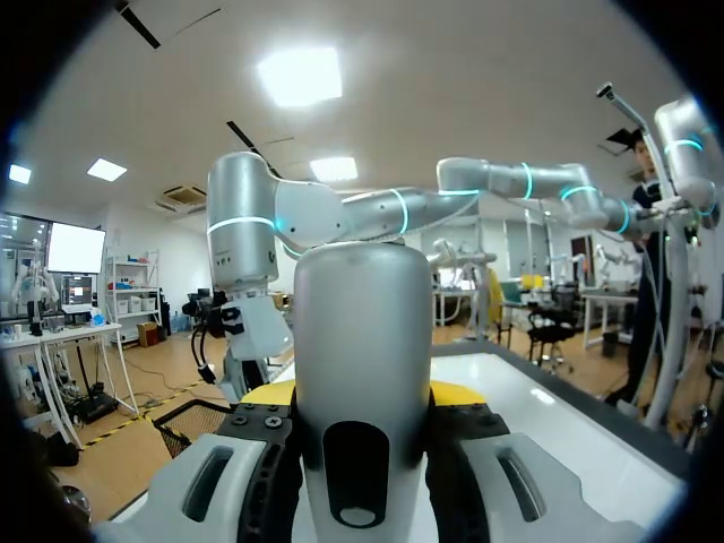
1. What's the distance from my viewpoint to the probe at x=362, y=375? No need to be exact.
Around 7 centimeters.
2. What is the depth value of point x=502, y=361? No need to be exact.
Close to 56 centimeters.
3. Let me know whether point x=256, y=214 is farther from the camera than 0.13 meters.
Yes.
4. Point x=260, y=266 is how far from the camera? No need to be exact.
Depth: 27 centimeters.
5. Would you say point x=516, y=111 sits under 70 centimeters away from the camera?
No.
